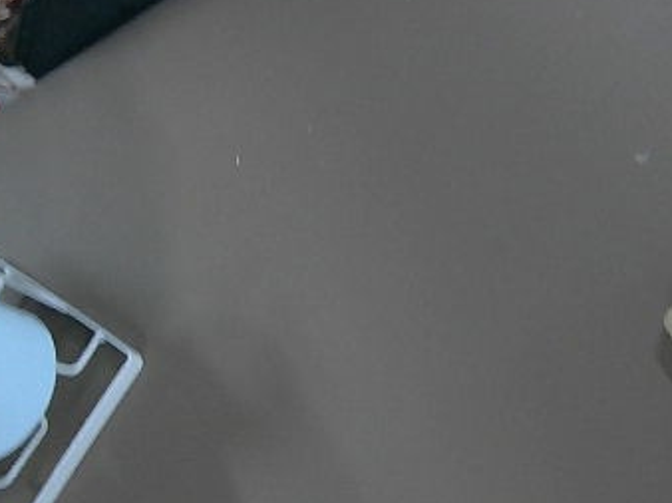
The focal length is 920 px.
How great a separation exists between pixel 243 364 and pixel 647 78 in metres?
0.27

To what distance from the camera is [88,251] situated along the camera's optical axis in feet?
1.87

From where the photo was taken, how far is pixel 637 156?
19.34 inches

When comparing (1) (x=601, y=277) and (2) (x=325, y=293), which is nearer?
(1) (x=601, y=277)

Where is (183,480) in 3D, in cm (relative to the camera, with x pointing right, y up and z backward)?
(-8.3, -12.5, -50.3)

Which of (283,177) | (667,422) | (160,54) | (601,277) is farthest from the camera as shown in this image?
(160,54)

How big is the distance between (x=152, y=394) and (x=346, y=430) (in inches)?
4.64

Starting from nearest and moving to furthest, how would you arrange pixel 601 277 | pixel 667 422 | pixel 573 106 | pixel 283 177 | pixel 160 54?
pixel 667 422
pixel 601 277
pixel 573 106
pixel 283 177
pixel 160 54

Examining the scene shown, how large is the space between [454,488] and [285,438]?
3.77 inches

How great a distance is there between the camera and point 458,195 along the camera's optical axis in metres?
0.51

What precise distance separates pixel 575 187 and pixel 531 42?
9.4 centimetres

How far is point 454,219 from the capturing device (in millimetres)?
509

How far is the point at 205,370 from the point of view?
20.53 inches

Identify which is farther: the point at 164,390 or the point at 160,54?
the point at 160,54

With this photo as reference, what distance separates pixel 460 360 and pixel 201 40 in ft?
0.88

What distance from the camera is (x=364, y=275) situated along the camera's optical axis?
1.685ft

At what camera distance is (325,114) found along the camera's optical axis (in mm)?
556

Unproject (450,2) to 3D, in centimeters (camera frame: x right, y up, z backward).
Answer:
(6.8, 14.8, -55.6)

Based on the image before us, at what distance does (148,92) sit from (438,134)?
192 mm

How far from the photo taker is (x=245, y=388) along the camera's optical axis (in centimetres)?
51.1

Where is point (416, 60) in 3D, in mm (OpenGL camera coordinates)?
(48, 112, -550)

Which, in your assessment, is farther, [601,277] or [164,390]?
[164,390]

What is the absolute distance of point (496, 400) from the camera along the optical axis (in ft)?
1.54
